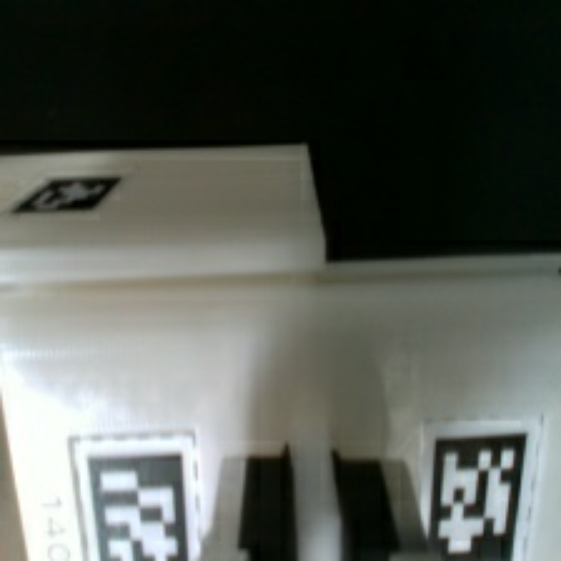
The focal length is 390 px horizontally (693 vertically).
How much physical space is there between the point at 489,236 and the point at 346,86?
5.8cm

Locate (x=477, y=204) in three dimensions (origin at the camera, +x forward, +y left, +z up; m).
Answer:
(0.135, -0.066, 0.014)

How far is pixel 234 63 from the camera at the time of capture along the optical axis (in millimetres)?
126

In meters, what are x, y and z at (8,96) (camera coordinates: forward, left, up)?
(0.127, 0.089, 0.033)

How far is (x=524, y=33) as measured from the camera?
0.125 m

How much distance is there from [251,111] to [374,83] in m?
0.040

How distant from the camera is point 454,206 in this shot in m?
0.135

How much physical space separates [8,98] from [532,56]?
168 mm

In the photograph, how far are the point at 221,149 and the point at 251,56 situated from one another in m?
0.019

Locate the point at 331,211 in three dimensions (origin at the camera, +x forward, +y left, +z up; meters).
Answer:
(0.136, -0.016, 0.012)

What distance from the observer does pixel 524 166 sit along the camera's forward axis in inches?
5.23

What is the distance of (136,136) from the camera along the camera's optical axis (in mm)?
130

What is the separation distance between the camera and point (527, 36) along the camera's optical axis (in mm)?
125

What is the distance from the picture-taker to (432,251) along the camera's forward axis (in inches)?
5.46

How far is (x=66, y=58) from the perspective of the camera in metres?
0.125

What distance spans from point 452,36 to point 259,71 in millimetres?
61

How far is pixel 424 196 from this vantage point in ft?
0.442

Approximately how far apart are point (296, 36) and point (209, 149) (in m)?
0.035
